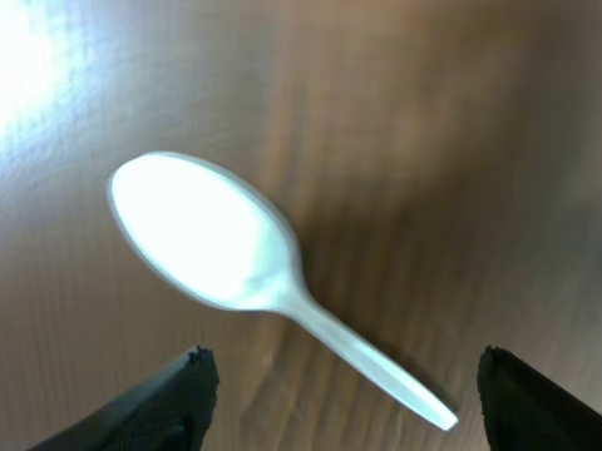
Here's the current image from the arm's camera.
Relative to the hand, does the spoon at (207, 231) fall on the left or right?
Left.
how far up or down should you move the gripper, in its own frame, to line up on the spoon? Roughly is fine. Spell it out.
Up by fourteen millimetres.
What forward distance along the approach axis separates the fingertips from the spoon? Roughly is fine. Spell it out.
Forty-four millimetres.
